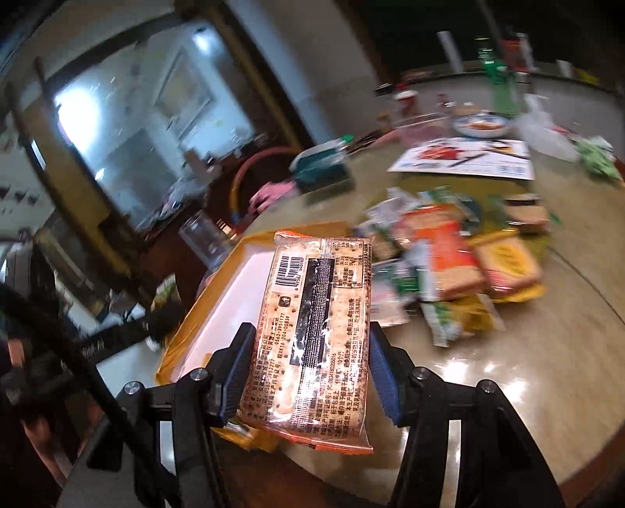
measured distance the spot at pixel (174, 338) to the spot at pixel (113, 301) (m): 2.154
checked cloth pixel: Checked cloth not found
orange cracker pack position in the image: (316, 335)
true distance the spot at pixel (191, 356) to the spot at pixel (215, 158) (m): 1.372
